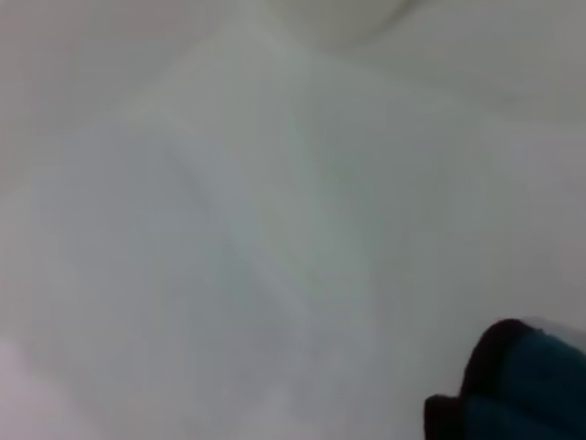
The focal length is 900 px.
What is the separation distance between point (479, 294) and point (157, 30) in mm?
122

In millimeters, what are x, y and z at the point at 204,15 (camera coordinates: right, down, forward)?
(-26, -59, 264)

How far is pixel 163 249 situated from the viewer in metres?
0.25

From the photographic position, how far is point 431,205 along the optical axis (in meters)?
0.23

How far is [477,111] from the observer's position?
229mm

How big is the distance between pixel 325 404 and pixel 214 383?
30 mm

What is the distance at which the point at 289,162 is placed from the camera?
0.799 feet

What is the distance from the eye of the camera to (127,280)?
0.25 meters

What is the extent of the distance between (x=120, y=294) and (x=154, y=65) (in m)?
0.07

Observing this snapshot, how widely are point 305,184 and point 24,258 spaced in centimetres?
8.4

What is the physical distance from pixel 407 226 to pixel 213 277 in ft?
0.18

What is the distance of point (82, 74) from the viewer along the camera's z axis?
0.886 ft

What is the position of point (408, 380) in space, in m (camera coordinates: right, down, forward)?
(0.028, 0.039, 0.220)

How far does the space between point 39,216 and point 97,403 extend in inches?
2.24

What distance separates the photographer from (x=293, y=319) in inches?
9.14

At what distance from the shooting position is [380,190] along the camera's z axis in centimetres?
23.3

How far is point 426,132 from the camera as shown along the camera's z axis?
23.3cm

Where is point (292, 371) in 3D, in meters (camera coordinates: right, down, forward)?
(0.000, 0.038, 0.230)
